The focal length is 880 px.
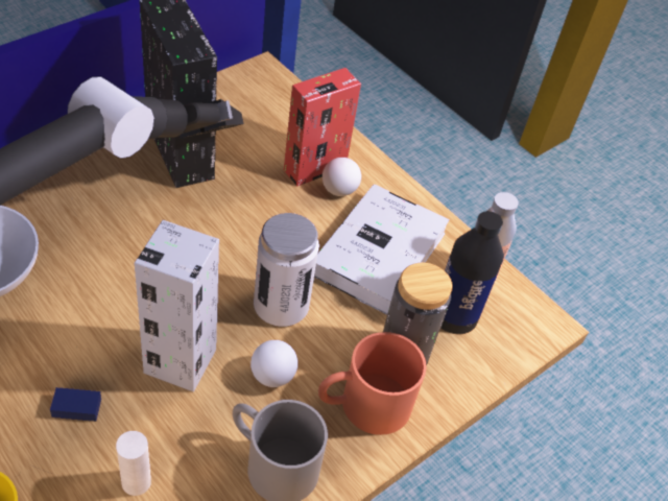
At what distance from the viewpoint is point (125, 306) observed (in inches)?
44.51

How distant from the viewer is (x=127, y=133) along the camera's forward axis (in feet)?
3.176

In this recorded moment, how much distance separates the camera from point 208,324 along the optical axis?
3.345 feet

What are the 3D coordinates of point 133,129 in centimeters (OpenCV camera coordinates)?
(-22.4, -13.5, 97.3)

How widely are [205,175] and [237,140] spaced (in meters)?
0.105

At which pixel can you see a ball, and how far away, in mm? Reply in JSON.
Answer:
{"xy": [273, 363], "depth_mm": 1039}

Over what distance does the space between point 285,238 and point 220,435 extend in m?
0.244

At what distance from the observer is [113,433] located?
1.012 metres

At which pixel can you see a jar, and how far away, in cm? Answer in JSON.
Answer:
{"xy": [285, 268], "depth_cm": 104.4}

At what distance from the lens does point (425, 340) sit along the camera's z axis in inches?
41.49

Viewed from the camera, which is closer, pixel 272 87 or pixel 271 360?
pixel 271 360

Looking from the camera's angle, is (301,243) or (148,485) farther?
(301,243)

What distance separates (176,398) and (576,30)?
1.454m

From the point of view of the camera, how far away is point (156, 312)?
962mm

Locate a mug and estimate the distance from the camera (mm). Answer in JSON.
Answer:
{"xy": [286, 445], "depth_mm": 1025}

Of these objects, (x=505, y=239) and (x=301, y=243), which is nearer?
(x=301, y=243)

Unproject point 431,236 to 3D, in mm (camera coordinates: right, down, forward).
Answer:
(135, -20, 1232)

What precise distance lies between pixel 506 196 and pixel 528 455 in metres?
0.831

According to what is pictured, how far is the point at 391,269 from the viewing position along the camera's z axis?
3.886ft

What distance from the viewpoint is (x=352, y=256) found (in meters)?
1.192
